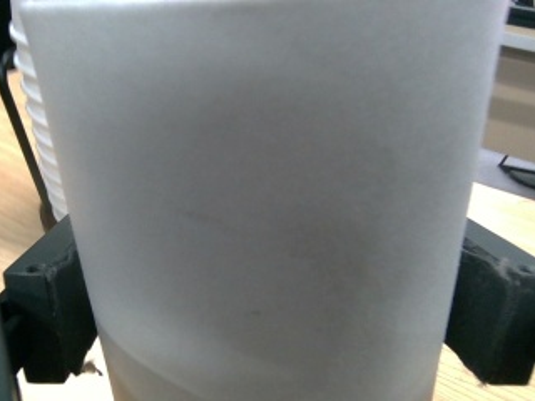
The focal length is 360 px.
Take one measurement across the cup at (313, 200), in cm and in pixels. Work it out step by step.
Physical size ≈ 6.0 cm
Edges: (67, 200), (468, 200)
Size in pixels = 468 - 67 = 401 px
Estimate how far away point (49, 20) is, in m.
0.04
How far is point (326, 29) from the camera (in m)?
0.04
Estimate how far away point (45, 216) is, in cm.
28.6
